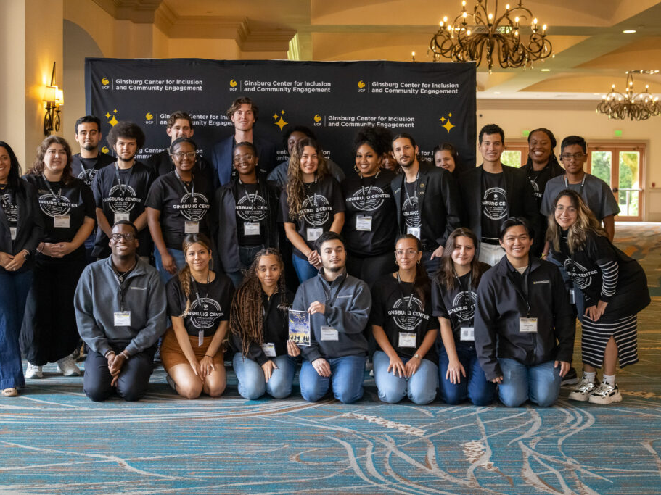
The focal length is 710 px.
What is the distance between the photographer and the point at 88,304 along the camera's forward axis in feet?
13.6

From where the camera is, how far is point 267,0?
9.30 metres

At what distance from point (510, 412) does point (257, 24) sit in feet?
26.9

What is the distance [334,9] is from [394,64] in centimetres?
565

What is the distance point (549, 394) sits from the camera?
3927 millimetres

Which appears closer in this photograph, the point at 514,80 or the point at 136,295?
the point at 136,295

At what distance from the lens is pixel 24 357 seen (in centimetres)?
499

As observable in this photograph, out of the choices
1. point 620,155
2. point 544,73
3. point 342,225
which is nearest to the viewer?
point 342,225

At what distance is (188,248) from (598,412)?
2.46 metres

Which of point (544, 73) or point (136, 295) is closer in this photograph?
point (136, 295)

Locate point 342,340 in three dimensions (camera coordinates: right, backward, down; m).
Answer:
(0.07, -4.14, 0.54)

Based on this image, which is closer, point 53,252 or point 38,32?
point 53,252

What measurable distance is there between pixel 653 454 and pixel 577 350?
2495 mm

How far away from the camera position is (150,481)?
2827 millimetres

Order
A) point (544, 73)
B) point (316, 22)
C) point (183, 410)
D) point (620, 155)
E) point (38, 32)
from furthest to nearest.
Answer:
point (620, 155), point (544, 73), point (316, 22), point (38, 32), point (183, 410)

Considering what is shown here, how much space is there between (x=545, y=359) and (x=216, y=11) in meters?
7.58

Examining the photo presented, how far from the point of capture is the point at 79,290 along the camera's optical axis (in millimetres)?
4153

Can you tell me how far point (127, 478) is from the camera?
2851 mm

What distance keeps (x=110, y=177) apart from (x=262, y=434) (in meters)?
2.21

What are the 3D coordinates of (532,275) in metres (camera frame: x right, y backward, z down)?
(1.12, -3.99, 0.16)

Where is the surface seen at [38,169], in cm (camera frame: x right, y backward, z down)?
(-185, -450, -49)

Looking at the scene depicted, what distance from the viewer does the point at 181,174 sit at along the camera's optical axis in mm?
4685

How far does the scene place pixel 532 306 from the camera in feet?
13.0
